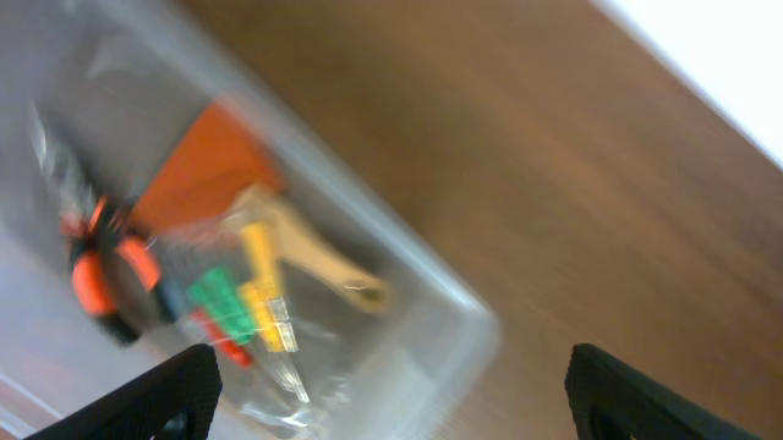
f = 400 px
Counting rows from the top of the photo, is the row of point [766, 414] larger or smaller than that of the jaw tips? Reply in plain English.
The row number is larger for point [766, 414].
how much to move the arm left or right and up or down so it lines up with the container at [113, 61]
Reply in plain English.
0.194 m to the left and 0.057 m up to line up with the container at [113, 61].
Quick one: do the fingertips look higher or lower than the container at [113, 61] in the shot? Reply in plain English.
The fingertips are lower in the shot.
